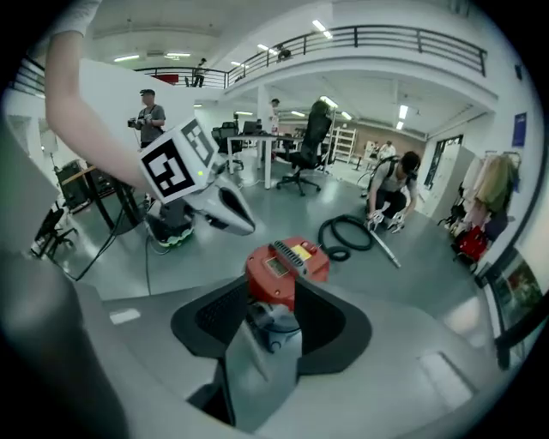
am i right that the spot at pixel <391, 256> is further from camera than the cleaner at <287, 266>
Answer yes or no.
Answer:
yes
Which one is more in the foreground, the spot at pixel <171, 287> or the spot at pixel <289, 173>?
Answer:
the spot at pixel <171, 287>
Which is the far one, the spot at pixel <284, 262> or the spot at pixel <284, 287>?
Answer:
the spot at pixel <284, 262>
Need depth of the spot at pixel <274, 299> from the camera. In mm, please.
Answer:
approx. 266 mm
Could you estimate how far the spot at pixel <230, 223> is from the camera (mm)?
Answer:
approx. 191 mm
